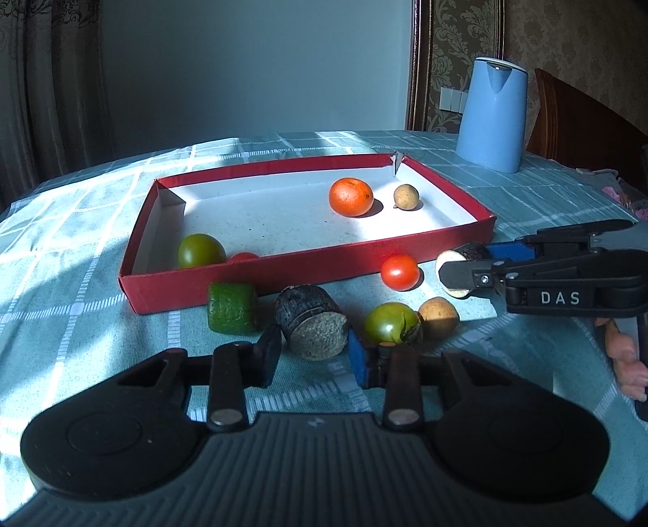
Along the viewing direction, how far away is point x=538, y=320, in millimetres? Looks like 176 millimetres.
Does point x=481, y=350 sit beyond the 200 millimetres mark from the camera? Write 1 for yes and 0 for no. 0
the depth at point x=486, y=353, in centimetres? Around 15.7 centimetres.
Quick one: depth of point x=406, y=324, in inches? It's roughly 5.9 inches from the lens.
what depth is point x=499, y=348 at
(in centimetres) The camera is 15.9 centimetres from point x=499, y=348.
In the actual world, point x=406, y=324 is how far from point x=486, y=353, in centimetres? My estimate is 6.2 centimetres.
